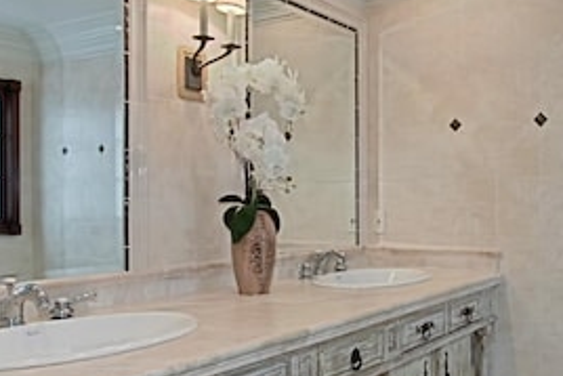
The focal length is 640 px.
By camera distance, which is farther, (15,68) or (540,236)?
(540,236)

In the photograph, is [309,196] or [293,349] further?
[309,196]

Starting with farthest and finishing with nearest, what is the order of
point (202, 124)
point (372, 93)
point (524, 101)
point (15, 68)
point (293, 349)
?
point (372, 93), point (524, 101), point (202, 124), point (15, 68), point (293, 349)

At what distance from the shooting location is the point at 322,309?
1893mm

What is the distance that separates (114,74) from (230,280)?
0.81m

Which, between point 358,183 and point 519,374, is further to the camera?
point 358,183

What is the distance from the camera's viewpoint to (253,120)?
7.11ft

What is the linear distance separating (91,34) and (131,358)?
1094mm

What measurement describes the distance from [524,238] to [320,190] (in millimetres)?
955

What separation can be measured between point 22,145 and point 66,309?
1.55 feet

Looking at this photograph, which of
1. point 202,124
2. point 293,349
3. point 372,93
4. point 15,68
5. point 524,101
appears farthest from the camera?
point 372,93

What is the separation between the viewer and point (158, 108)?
2172 millimetres

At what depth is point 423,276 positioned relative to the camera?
2.71 m

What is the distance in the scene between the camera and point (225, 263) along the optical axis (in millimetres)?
2362

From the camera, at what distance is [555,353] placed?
8.52 feet

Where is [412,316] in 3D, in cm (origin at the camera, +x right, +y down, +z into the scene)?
(46, 45, 216)

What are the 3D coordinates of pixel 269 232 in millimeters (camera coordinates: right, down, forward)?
(-26, 153, 2202)

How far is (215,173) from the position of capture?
2348 mm

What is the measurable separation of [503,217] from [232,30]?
1411 mm

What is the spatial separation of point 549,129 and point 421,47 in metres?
0.77

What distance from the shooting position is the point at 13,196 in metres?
1.89

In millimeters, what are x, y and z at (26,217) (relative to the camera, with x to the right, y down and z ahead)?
(-673, 85, 1894)

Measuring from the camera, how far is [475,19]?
2883mm
